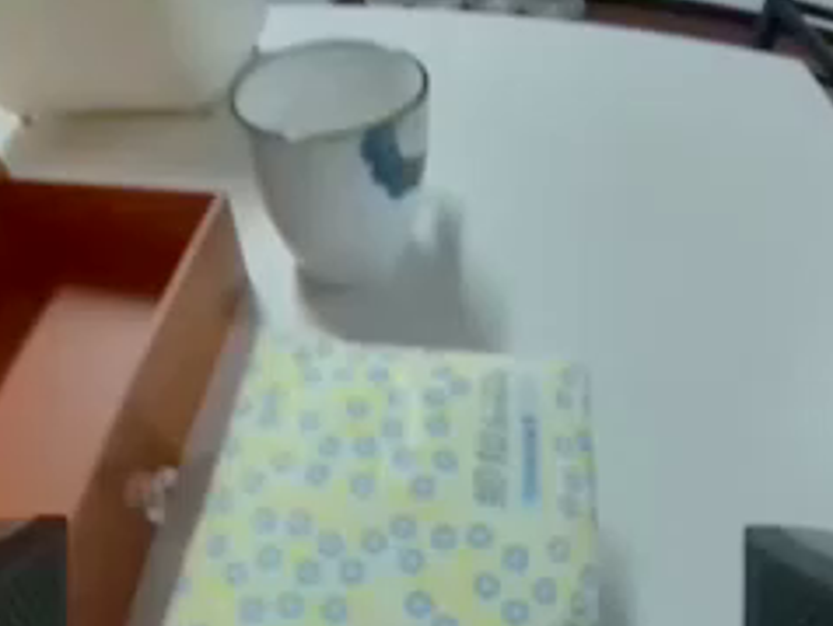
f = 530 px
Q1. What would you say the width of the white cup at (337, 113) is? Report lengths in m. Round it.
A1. 0.06

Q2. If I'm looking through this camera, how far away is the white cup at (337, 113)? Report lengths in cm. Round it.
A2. 24

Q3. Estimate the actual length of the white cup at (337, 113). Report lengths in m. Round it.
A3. 0.11

